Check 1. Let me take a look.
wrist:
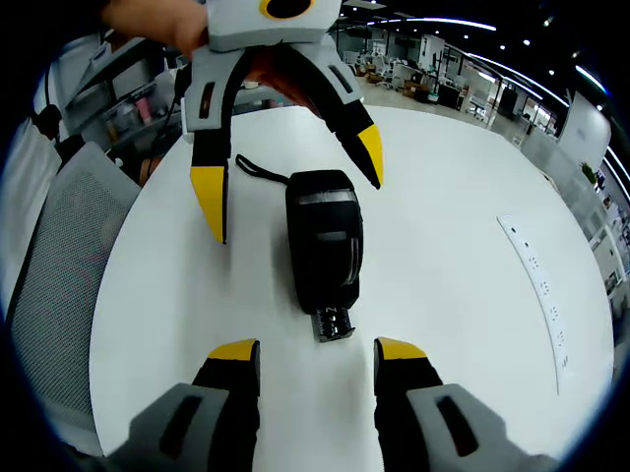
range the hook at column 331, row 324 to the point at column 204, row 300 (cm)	11.3
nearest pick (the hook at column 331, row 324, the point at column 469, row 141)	hook at column 331, row 324
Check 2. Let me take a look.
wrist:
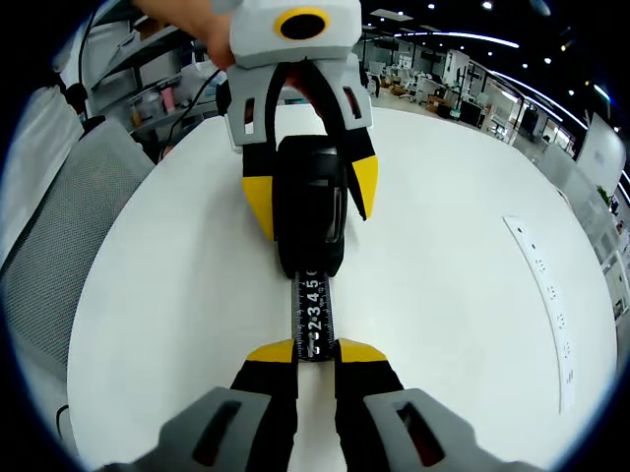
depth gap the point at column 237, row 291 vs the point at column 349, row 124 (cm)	2.2
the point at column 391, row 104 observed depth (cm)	310.1
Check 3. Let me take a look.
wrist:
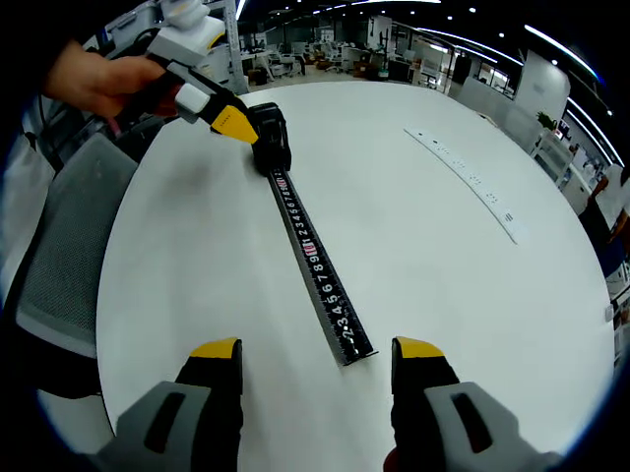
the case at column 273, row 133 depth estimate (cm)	21.9
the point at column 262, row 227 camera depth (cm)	21.4
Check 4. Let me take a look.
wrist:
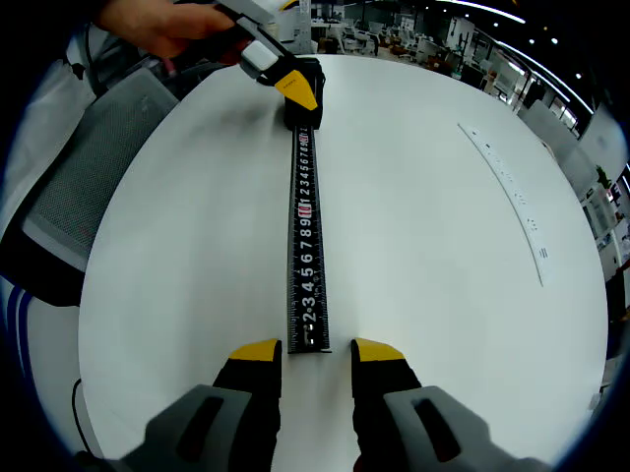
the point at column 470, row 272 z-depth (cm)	14.9
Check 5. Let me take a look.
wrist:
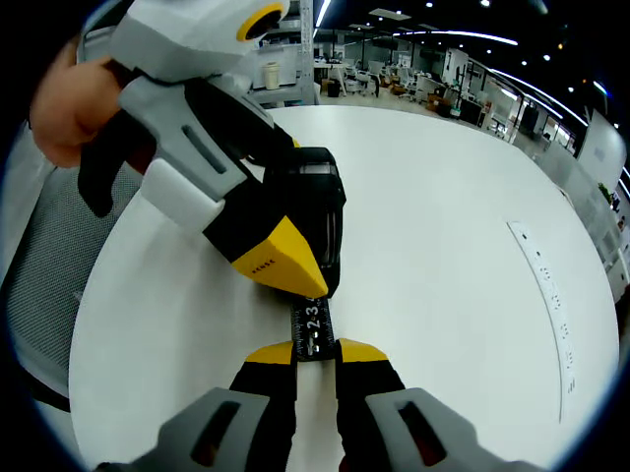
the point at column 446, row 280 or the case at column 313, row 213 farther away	point at column 446, row 280
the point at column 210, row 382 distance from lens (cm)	10.5
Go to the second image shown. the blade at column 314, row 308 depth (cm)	12.6
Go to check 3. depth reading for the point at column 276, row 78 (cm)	323.3
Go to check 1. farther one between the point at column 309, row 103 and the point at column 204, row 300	point at column 204, row 300
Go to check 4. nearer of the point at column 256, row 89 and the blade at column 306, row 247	blade at column 306, row 247
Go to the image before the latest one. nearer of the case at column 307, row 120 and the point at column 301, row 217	point at column 301, row 217
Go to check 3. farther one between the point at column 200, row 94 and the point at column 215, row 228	point at column 215, row 228
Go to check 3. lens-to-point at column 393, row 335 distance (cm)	15.3
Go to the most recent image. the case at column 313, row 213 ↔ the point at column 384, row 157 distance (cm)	23.3
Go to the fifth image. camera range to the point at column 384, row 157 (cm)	28.1
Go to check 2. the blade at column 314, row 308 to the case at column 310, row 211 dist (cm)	5.9
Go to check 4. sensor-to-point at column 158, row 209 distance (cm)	17.8
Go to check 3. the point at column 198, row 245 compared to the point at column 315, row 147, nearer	point at column 198, row 245
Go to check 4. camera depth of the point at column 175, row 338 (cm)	12.3
